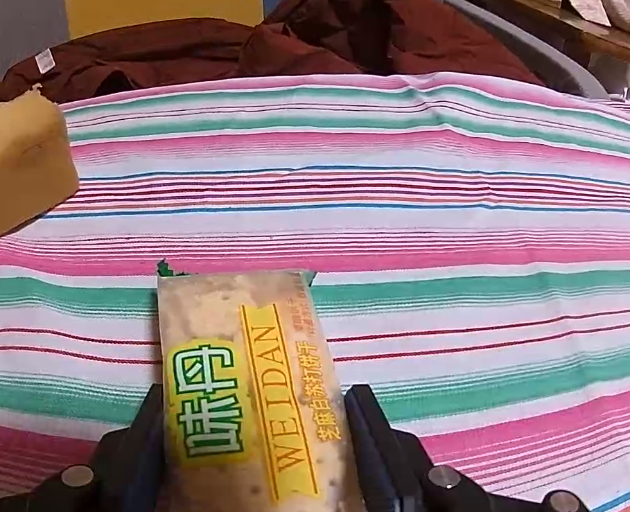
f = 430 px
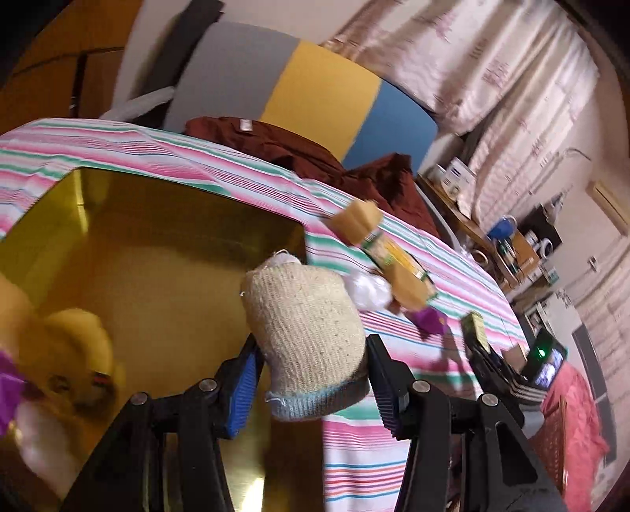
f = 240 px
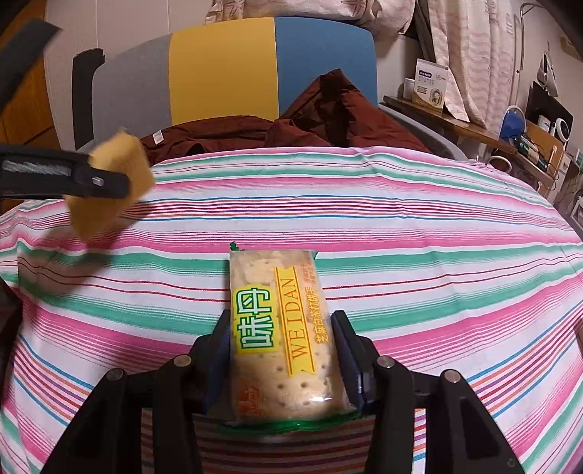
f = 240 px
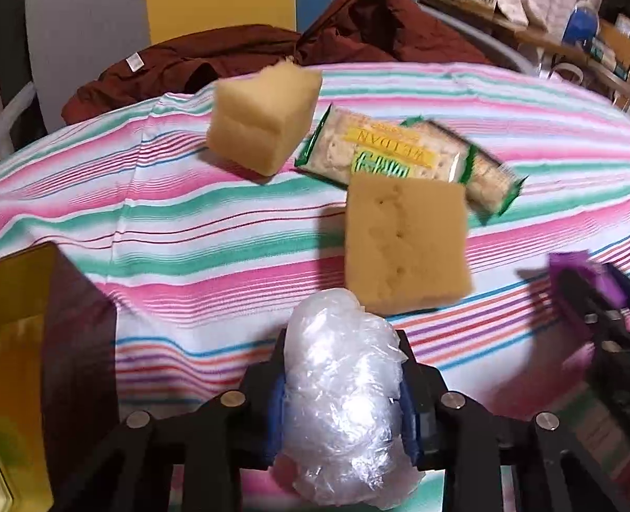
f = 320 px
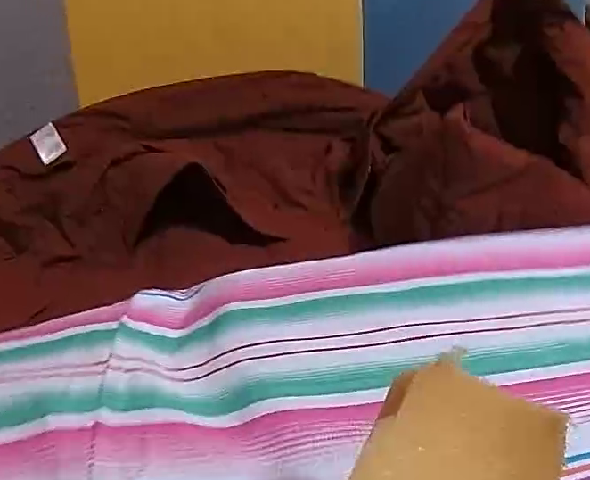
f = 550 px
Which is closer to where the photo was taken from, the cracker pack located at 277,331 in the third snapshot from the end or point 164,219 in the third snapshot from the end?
The closer one is the cracker pack located at 277,331 in the third snapshot from the end.

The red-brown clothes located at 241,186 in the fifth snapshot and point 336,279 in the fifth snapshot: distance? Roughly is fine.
That's roughly 39 centimetres.

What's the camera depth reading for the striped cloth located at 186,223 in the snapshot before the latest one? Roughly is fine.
Roughly 18 centimetres from the viewpoint.

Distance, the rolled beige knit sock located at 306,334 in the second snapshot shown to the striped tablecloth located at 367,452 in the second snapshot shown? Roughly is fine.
About 15 centimetres.

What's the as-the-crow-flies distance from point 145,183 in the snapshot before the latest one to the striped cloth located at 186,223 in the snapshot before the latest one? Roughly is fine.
6 centimetres or so.

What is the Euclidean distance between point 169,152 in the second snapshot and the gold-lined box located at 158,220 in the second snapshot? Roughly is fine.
The distance is about 17 centimetres.

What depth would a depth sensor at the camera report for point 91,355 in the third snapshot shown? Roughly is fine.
It's roughly 9 centimetres from the lens.

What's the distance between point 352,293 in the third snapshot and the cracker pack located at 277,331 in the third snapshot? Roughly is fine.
roughly 6 centimetres

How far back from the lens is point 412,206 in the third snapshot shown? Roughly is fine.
22 centimetres, roughly.

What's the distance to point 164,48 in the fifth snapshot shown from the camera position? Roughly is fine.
That's 68 centimetres.

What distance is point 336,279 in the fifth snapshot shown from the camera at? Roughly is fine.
26 centimetres from the camera.

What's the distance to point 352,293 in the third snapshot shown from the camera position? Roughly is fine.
14 centimetres from the camera.

